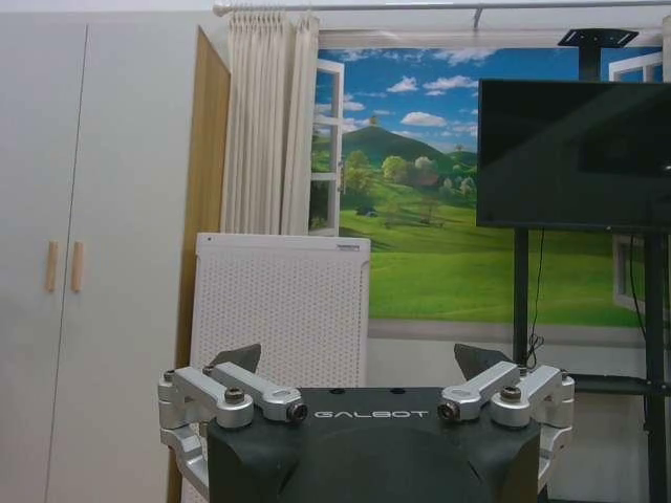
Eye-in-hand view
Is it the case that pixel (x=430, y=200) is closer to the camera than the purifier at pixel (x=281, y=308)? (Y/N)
N.
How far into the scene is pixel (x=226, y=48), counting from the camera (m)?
About 1.872 m.
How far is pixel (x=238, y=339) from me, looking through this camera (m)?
About 1.281 m.
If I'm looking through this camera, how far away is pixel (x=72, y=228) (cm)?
About 137.5 cm.
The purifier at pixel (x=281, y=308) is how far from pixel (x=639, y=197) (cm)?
About 135.4 cm.
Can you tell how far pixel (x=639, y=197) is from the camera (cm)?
About 149.7 cm.
